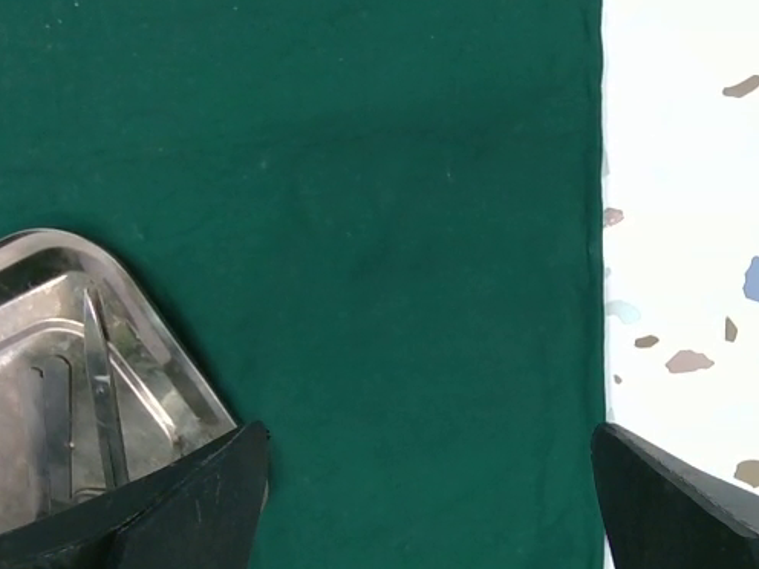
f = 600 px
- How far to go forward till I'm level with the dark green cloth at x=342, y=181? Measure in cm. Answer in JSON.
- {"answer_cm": 12.7}
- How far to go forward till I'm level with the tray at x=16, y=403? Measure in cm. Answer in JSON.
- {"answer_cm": 8.6}
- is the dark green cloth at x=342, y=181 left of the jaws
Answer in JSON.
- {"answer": true}
